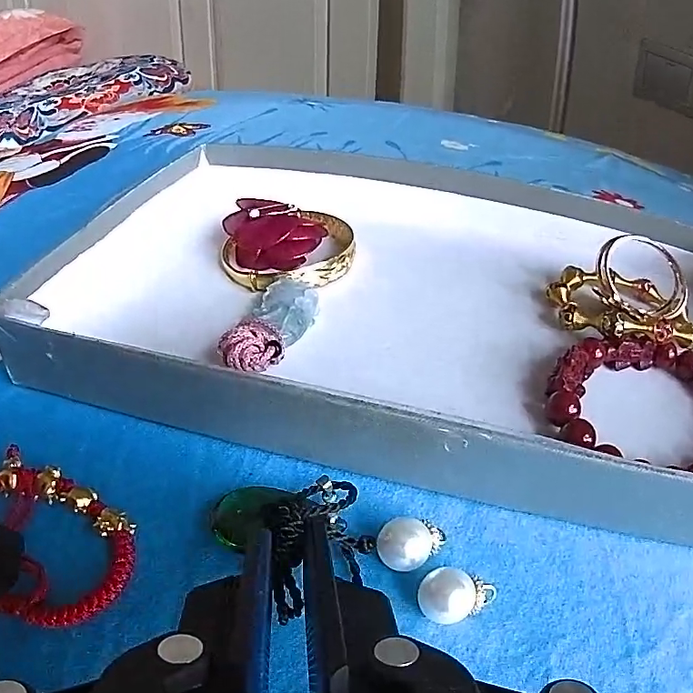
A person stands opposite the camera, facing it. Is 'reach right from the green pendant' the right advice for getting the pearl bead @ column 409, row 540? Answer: no
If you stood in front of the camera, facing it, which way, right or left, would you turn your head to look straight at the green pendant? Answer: right
